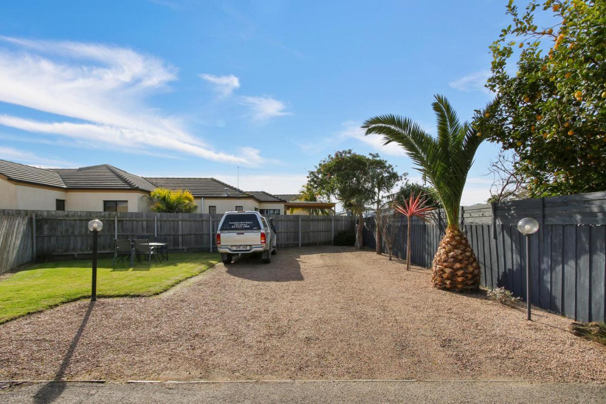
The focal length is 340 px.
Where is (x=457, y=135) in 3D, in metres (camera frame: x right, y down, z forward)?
(3.61, -1.55, 8.03)

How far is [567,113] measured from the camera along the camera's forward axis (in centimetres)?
586

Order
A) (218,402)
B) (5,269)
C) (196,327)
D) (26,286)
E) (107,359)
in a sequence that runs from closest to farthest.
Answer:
(218,402) → (107,359) → (196,327) → (26,286) → (5,269)

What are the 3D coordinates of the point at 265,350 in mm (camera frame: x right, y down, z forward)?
(-498, 1985, 4609)

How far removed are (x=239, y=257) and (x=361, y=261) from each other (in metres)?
5.08

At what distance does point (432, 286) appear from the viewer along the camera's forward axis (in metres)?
8.34

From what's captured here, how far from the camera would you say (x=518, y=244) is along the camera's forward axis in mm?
6996

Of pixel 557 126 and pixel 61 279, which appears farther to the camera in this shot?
pixel 61 279

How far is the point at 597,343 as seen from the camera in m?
4.66

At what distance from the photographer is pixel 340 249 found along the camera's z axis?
1881cm

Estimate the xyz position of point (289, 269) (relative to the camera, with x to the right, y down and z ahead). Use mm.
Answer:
(-476, 2289, 11719)

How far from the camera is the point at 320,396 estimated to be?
11.3 ft

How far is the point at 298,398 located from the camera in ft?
11.2

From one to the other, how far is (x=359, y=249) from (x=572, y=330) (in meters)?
13.8

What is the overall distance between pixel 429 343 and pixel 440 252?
3694 mm

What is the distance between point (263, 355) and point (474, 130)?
21.5ft

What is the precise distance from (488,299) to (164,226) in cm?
1356

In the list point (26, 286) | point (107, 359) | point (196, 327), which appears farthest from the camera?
point (26, 286)

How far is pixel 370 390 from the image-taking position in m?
3.54

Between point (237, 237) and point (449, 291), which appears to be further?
point (237, 237)

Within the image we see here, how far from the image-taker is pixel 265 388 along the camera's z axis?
3.60 metres

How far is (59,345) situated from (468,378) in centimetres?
519

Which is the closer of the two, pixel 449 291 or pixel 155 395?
pixel 155 395
